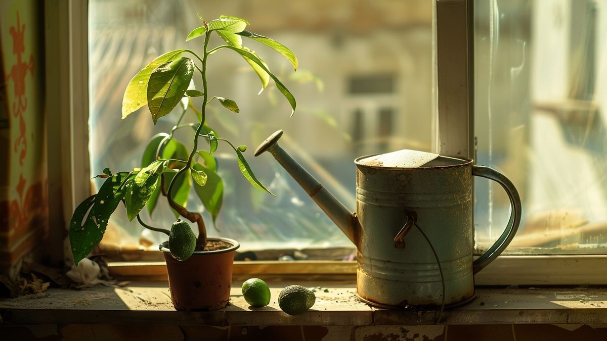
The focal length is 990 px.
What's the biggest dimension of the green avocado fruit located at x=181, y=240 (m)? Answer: 0.06
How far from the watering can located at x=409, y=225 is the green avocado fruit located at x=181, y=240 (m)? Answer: 0.32
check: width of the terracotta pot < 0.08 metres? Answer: No
